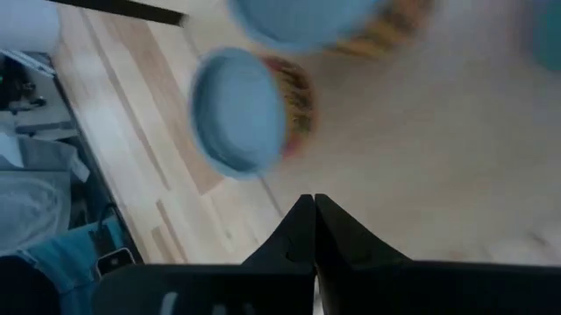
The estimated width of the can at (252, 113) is 6.9 cm.
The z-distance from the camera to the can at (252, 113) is 14.0 cm.
